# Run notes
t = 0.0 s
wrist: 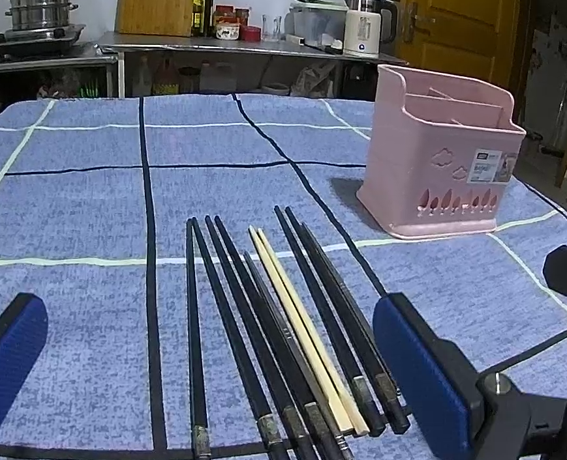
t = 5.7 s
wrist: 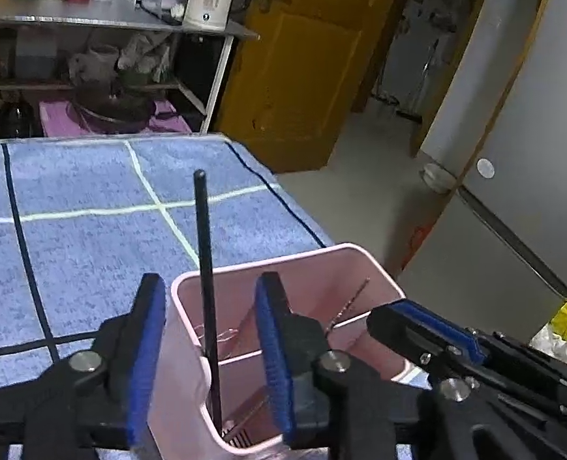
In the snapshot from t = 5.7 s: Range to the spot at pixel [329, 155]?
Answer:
226.3 cm
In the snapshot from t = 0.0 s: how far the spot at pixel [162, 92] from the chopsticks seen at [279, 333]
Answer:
153.5 cm
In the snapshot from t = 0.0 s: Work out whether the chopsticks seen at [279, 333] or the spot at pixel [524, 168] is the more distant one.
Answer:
the spot at pixel [524, 168]
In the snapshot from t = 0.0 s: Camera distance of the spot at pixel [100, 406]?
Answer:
17.8 cm
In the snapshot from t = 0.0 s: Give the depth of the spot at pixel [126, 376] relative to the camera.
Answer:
19.7 cm
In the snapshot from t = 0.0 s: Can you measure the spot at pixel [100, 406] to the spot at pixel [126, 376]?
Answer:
2.4 cm
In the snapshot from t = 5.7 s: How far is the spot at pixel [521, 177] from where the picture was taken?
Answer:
97.1 cm
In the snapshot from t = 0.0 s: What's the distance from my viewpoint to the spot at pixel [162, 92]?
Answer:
155.1 cm
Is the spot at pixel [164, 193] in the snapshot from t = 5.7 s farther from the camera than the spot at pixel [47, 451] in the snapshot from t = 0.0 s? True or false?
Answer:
true
